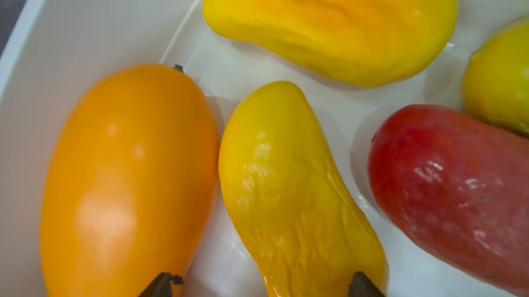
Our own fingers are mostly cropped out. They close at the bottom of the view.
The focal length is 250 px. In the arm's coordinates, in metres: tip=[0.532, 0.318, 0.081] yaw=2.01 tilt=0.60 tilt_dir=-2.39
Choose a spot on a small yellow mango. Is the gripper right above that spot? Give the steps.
Small yellow mango: pixel (298, 218)
Going straight down, the gripper lands at: (267, 274)
Error right in the image ≈ 0.013 m
Error up in the image ≈ 0.023 m
Image right, in the arm's axes = (cos(yaw), sin(yaw)) = (cos(2.01), sin(2.01)) = (-0.425, 0.905)
Image up, in the arm's axes = (-sin(yaw), cos(yaw)) = (-0.905, -0.425)
Move = error right · image right + error up · image up = 0.013 · (-0.425, 0.905) + 0.023 · (-0.905, -0.425) = (-0.026, 0.002) m
Goal = tip + move = (0.532, 0.318) + (-0.026, 0.002) = (0.506, 0.320) m
Distance to move = √((-0.026)² + 0.002²) = 0.026 m
Lined up (within 0.02 m)? 0.026 ≥ 0.02, so no
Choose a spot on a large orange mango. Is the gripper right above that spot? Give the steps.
Large orange mango: pixel (126, 195)
Going straight down, the gripper lands at: (267, 274)
Error right in the image ≈ -0.061 m
Error up in the image ≈ 0.030 m
Image right, in the arm's axes = (cos(yaw), sin(yaw)) = (cos(2.01), sin(2.01)) = (-0.425, 0.905)
Image up, in the arm's axes = (-sin(yaw), cos(yaw)) = (-0.905, -0.425)
Move = error right · image right + error up · image up = -0.061 · (-0.425, 0.905) + 0.030 · (-0.905, -0.425) = (-0.001, -0.068) m
Goal = tip + move = (0.532, 0.318) + (-0.001, -0.068) = (0.531, 0.250) m
Distance to move = √((-0.001)² + (-0.068)²) = 0.068 m
Lined up (within 0.02 m)? 0.068 ≥ 0.02, so no
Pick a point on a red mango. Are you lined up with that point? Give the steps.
Red mango: pixel (492, 216)
Going straight down, the gripper lands at: (267, 274)
Error right in the image ≈ 0.084 m
Error up in the image ≈ 0.026 m
Image right, in the arm's axes = (cos(yaw), sin(yaw)) = (cos(2.01), sin(2.01)) = (-0.425, 0.905)
Image up, in the arm's axes = (-sin(yaw), cos(yaw)) = (-0.905, -0.425)
Move = error right · image right + error up · image up = 0.084 · (-0.425, 0.905) + 0.026 · (-0.905, -0.425) = (-0.059, 0.065) m
Goal = tip + move = (0.532, 0.318) + (-0.059, 0.065) = (0.473, 0.383) m
Distance to move = √((-0.059)² + 0.065²) = 0.088 m
Lined up (within 0.02 m)? 0.088 ≥ 0.02, so no
